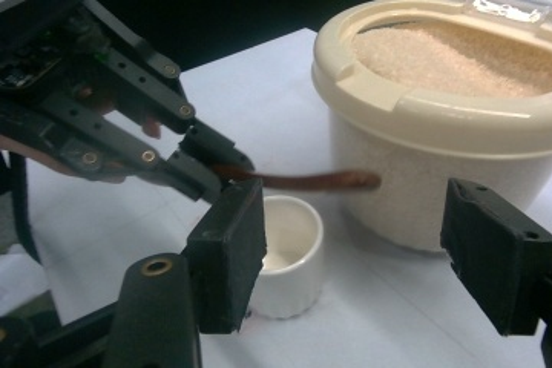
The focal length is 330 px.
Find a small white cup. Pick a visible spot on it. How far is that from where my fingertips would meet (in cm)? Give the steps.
Where the fingertips would meet: at (350, 203), depth: about 11.2 cm
Small white cup: at (290, 279), depth: about 20.1 cm
Ahead = object depth - fingertip depth = 20.1 - 11.2 = 8.9 cm
Right of the fingertips: about -2.9 cm
Down from the fingertips: about 5.2 cm
Total distance = sqrt(ahead^2 + right^2 + down^2) = sqrt(8.9^2 + (-2.9)^2 + 5.2^2) = 10.7 cm
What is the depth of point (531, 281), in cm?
7.1
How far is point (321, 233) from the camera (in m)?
0.21
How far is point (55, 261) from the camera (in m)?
0.28
